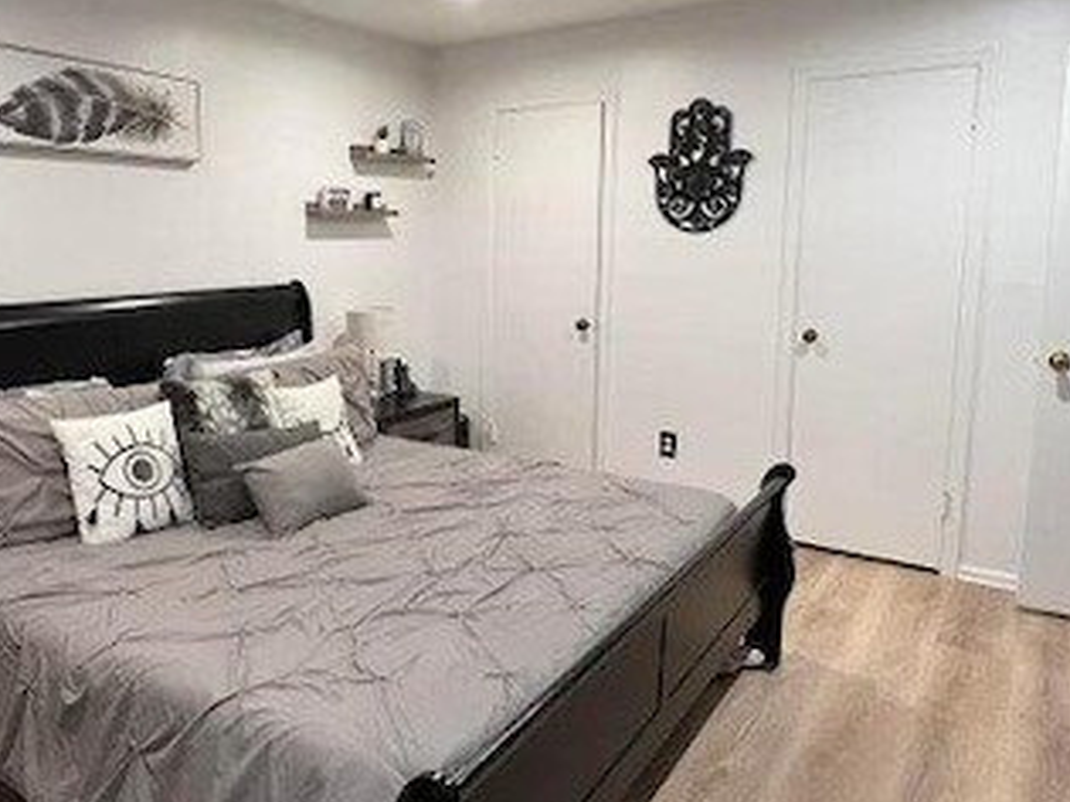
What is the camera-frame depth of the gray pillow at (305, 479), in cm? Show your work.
Edge pixels: (253, 503), (358, 465)
Physical size parallel to the image plane ≈ 32.9 cm
Size in pixels = sqrt((358 - 253)^2 + (503 - 465)^2) = 112 px
Focal length ≈ 920 px
Depth = focal length * physical size / size in pixels = 920 * 32.9 / 112 = 270.2 cm
